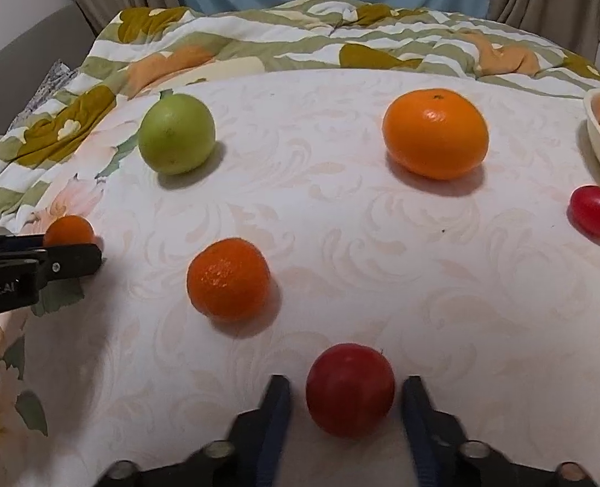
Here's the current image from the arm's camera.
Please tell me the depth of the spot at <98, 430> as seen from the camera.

12.5 cm

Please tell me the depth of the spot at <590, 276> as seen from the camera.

12.7 cm

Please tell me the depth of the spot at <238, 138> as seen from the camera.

23.1 cm

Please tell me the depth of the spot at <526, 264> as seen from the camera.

13.8 cm

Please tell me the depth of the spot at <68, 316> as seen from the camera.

16.9 cm

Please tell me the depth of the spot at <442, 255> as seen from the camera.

14.9 cm

